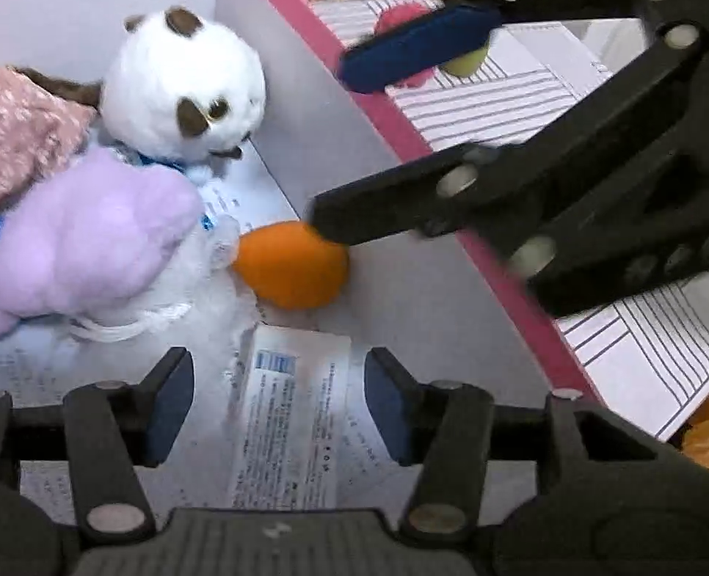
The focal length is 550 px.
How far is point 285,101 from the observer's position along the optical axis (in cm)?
24.5

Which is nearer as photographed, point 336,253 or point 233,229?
point 336,253

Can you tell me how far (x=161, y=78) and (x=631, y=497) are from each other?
218 mm

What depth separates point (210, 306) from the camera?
0.216 m

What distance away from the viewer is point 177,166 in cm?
25.4

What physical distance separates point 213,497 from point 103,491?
142 millimetres

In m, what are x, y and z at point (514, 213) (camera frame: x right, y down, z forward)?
(0.032, -0.014, 0.106)

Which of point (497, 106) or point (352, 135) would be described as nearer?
point (352, 135)

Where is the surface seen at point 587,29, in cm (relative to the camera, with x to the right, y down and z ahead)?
(43.6, -44.4, 84.4)

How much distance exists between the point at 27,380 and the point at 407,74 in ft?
0.638

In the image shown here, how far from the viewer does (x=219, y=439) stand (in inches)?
8.11

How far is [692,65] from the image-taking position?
96 mm

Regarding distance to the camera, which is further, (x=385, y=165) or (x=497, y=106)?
(x=497, y=106)

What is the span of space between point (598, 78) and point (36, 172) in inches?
18.45

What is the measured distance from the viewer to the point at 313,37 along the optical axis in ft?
0.679

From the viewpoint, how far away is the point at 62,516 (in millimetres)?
178

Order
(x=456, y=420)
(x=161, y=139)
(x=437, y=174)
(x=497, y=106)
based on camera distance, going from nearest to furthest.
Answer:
(x=456, y=420)
(x=437, y=174)
(x=161, y=139)
(x=497, y=106)

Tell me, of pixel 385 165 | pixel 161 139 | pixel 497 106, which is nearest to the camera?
pixel 385 165

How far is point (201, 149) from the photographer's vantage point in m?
0.233

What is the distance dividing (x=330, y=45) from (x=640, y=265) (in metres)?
0.158

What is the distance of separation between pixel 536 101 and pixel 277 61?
0.251 metres

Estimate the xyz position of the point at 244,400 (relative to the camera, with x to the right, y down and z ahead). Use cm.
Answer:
(-4.1, 4.4, 20.7)

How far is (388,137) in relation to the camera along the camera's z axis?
19.1 cm
